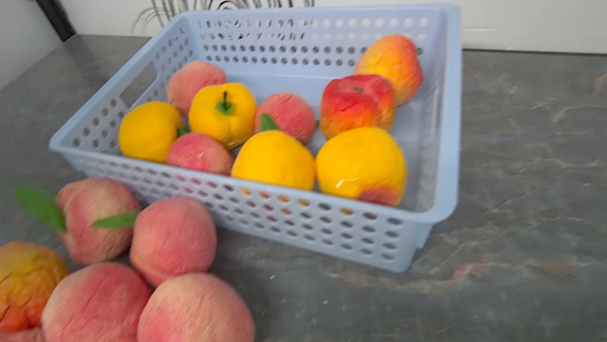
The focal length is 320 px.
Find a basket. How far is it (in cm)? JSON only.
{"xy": [277, 51], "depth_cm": 41.9}
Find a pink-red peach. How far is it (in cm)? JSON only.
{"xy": [97, 302], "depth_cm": 20.7}
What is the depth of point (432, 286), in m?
0.238
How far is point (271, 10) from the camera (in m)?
0.390
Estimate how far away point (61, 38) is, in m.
0.736
